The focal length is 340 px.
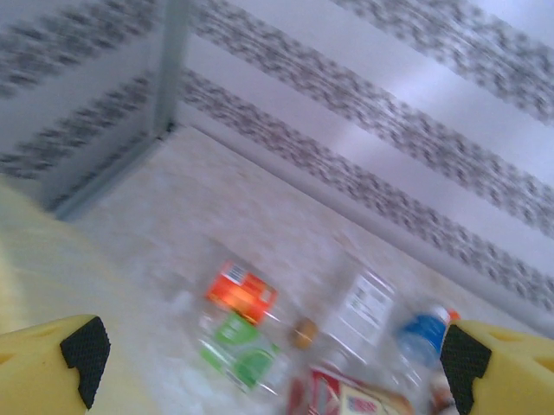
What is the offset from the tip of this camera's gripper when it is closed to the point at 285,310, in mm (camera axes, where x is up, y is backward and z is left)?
(-112, -400, -20)

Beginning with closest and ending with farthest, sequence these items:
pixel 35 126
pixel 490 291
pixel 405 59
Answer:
pixel 35 126, pixel 405 59, pixel 490 291

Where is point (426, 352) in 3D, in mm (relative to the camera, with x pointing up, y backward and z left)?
(-205, -487, -224)

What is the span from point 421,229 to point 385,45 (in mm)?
329

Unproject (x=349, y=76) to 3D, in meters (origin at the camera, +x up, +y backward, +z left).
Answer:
(0.195, -0.493, -0.113)

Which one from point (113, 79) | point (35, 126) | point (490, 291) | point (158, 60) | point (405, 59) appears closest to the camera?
point (35, 126)

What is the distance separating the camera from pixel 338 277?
56.1 cm

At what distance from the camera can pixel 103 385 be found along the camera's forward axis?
1.211 feet

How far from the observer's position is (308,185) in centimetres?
65.2

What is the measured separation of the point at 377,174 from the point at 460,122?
0.489ft

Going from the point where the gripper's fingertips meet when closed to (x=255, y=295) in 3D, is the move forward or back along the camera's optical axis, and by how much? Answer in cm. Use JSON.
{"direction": "forward", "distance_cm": 33.5}

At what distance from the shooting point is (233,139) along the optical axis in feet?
2.131

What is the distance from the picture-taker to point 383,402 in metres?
0.395

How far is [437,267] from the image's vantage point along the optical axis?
2.142ft

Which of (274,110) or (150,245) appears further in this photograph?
(274,110)

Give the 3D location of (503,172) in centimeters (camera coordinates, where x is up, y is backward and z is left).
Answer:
(5.6, -49.6, -34.2)

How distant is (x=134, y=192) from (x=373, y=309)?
0.398 m

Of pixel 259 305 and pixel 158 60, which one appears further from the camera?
pixel 158 60

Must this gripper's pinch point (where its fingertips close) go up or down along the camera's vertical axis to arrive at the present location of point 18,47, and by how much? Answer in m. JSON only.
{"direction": "up", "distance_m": 0.193}

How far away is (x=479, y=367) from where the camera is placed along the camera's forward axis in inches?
3.10

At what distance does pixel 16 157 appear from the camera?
39.8 cm

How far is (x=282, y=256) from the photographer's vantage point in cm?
55.0

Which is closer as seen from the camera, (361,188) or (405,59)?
(405,59)

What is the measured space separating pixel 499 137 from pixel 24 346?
55.7 centimetres

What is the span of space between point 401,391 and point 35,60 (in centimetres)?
61.1

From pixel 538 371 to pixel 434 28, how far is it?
46.0 cm

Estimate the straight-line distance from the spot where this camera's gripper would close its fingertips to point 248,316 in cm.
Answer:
34.8
